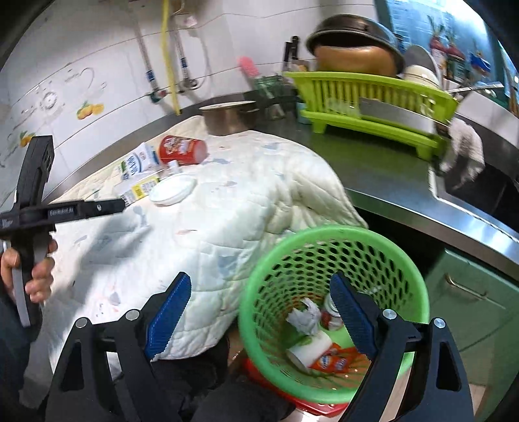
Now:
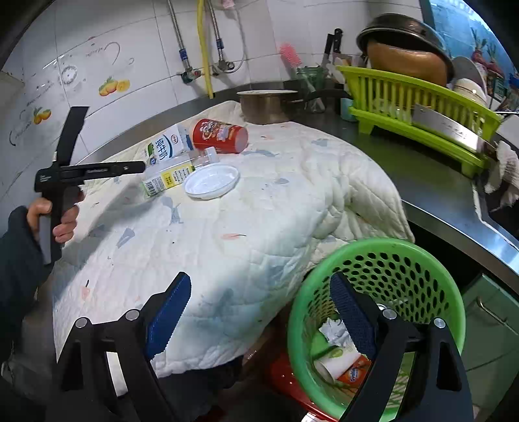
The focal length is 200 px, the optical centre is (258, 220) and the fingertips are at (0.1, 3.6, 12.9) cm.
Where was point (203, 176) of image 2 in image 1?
[166, 185]
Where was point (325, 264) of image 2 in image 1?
[272, 253]
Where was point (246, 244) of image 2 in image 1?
[196, 237]
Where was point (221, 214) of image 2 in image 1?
[179, 215]
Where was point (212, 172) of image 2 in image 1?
[173, 182]
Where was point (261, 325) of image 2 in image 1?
[226, 314]
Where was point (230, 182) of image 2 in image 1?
[186, 188]
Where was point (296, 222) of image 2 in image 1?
[239, 216]
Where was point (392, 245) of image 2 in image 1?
[339, 230]
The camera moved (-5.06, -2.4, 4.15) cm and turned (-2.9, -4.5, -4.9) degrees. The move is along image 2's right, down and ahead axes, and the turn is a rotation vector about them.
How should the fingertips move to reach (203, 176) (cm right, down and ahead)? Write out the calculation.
Match in image 1: (166, 185)
Lens distortion: too large to triangulate
Estimated depth ≈ 33.4 cm
Right of the camera ≈ -9.5 cm
Down from the camera ≈ -7.8 cm
From the fingertips = (right, down, depth) - fingertips = (-9.5, -7.8, 33.4) - (0.1, 3.6, 12.9) = (-9.6, -11.4, 20.5) cm
Is that point where the fingertips would close? no
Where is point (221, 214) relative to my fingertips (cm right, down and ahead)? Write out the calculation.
Match in image 1: (179, 215)
Lens distortion: too large to triangulate
Estimated depth ≈ 26.6 cm
Right of the camera = (x - centre x) · depth / focal length = (221 - 258) · 26.6 / 200 = -4.9 cm
Down from the camera = (y - centre y) · depth / focal length = (214 - 220) · 26.6 / 200 = -0.8 cm
From the fingertips = (right, down, depth) - fingertips = (-4.9, -0.8, 26.6) - (0.1, 3.6, 12.9) = (-5.0, -4.4, 13.7) cm
Is that point where the fingertips would close? no
